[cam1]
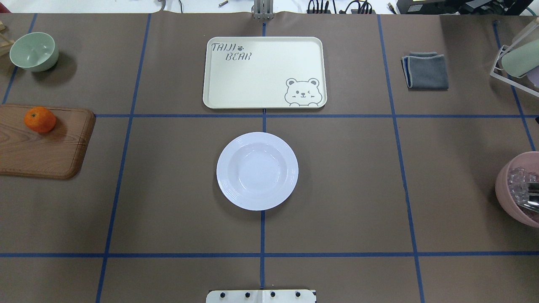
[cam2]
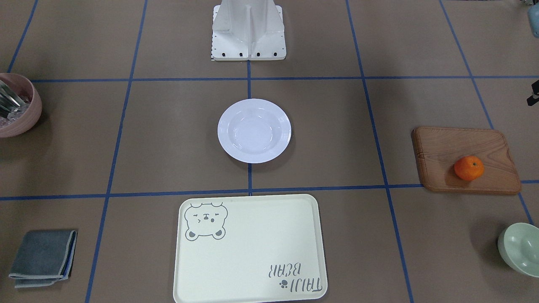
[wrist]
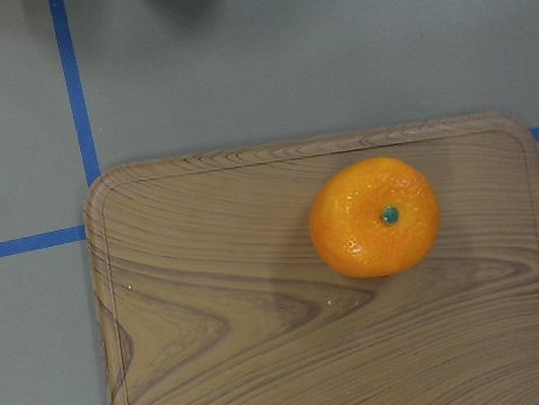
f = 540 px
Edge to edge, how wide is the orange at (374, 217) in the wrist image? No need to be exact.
7 cm
